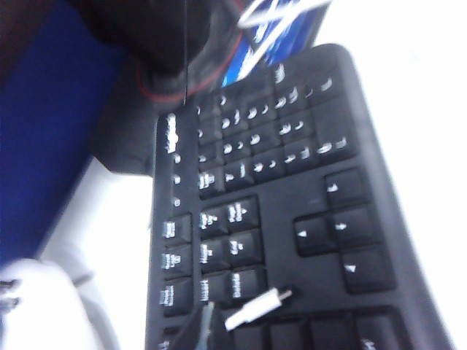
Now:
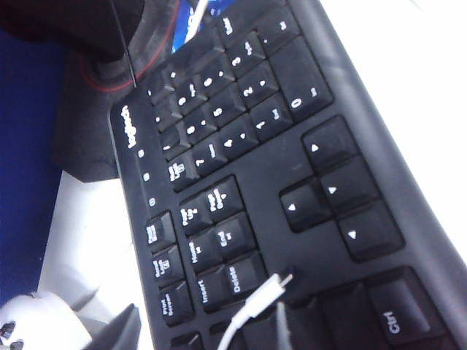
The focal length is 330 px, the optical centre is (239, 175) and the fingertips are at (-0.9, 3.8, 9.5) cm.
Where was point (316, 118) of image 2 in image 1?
[339, 165]
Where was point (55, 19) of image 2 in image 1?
[131, 30]
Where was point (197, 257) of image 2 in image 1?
[207, 258]
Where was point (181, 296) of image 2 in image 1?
[183, 290]
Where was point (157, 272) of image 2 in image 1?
[168, 264]
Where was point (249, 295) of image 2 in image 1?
[247, 302]
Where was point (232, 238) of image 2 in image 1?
[243, 249]
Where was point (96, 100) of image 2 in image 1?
[144, 105]
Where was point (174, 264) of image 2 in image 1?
[185, 260]
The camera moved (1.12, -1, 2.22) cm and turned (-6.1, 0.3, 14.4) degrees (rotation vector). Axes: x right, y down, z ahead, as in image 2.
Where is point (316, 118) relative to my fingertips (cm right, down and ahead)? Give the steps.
Same point in image 1: (339, 165)
Lens distortion: small
Without the rotation = (339, 165) rotated by (6.1, -0.3, -14.4) degrees = (328, 105)
Disparity in y = 105 - 118 = -13 px
Pixels from centre = 105 - 175 = -70 px
Depth = (focal length × move down - pixels from centre × move ahead) / disparity = (330 × (-1) - (-70) × 2.22) / (-13) = (-330 - (-155.4)) / (-13) = -174.6 / (-13) = 13.4 cm
Right of the camera = (x - centre x) × depth / focal length = (316 - 239) × 13.4 / 330 = 3.1 cm
Down from the camera = (y - centre y) × depth / focal length = (118 - 175) × 13.4 / 330 = -2.3 cm
From the fingertips = (right, down, depth) - fingertips = (3.1, -2.3, 13.4) - (-0.9, 3.8, 9.5) = (4.0, -6.1, 3.9) cm
Between the fingers? no
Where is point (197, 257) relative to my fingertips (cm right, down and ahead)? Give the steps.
Same point in image 1: (207, 258)
Lens distortion: small
Without the rotation = (207, 258) rotated by (6.1, -0.3, -14.4) degrees = (223, 227)
Disparity in y = 227 - 257 = -30 px
Pixels from centre = 227 - 175 = 52 px
Depth = (focal length × move down - pixels from centre × move ahead) / disparity = (330 × (-1) - 52 × 2.22) / (-30) = (-330 - 115.44) / (-30) = -445.44 / (-30) = 14.8 cm
Right of the camera = (x - centre x) × depth / focal length = (197 - 239) × 14.8 / 330 = -1.9 cm
Down from the camera = (y - centre y) × depth / focal length = (257 - 175) × 14.8 / 330 = 3.7 cm
From the fingertips = (right, down, depth) - fingertips = (-1.9, 3.7, 14.8) - (-0.9, 3.8, 9.5) = (-1.0, -0.1, 5.3) cm
Between the fingers? no
